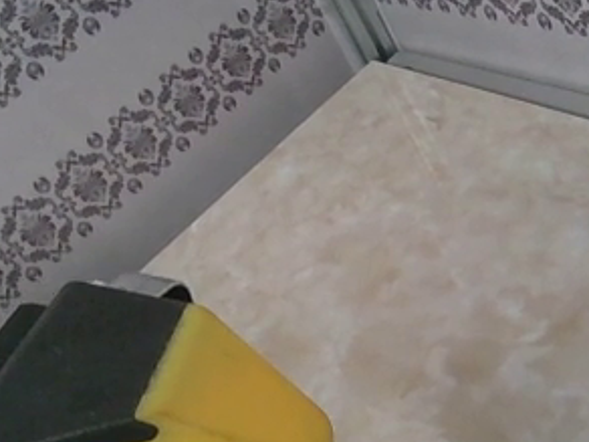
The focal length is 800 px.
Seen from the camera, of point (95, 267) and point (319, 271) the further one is point (95, 267).
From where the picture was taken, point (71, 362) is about 0.152 m away.
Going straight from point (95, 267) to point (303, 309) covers 0.269 m.
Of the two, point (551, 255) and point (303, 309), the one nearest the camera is point (551, 255).
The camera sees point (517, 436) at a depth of 0.412 m.
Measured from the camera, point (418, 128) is 0.670 m away.
